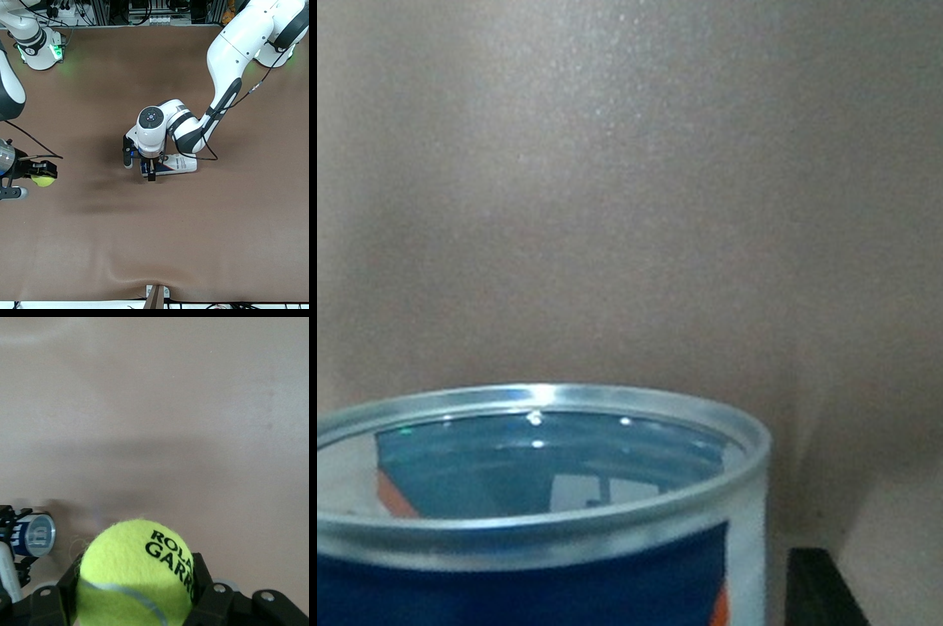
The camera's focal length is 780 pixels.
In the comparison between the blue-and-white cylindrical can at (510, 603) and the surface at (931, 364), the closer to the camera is the blue-and-white cylindrical can at (510, 603).
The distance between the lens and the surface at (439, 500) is 14 cm.
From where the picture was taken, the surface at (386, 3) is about 15 cm away.
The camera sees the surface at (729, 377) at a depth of 15 cm.
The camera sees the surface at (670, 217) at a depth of 15 cm.
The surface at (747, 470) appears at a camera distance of 14 cm.
